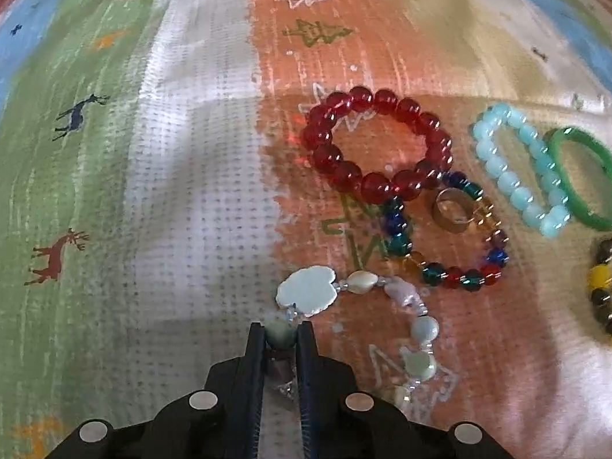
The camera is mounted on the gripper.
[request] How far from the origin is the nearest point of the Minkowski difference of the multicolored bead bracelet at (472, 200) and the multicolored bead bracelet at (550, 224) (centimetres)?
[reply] 1.5 centimetres
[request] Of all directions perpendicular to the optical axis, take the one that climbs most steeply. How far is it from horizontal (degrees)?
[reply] 27°
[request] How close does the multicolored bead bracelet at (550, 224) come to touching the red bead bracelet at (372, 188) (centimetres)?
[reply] 2.0 centimetres
